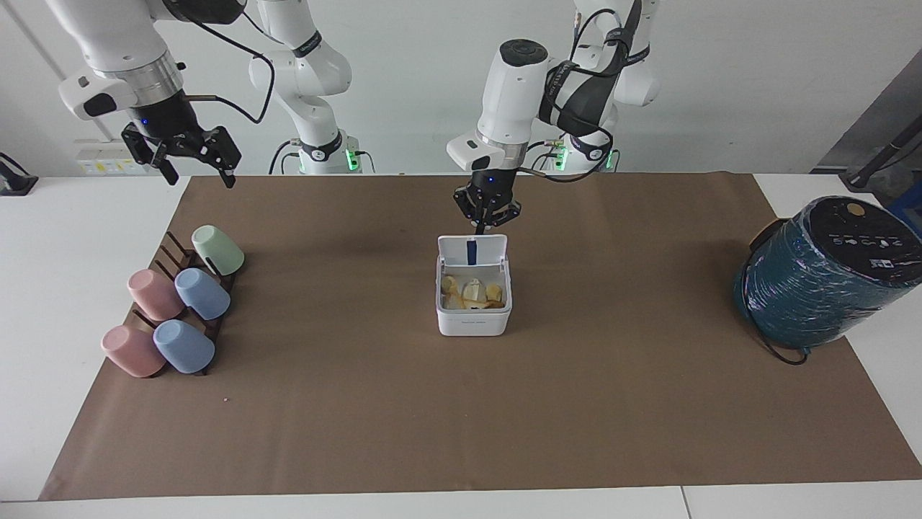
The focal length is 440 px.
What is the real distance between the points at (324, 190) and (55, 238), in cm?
64.4
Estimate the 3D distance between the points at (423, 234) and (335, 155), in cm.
42.0
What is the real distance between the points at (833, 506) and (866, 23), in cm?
172.1
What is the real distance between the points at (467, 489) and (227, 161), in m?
0.670
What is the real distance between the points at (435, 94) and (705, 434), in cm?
145.8
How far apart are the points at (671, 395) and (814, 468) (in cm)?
26.8
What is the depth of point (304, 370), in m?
0.903
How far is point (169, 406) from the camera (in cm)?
85.5
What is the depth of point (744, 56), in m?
1.674
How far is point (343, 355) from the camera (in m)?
0.925
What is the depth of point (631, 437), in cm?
84.0
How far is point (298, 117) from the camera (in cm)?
119.3
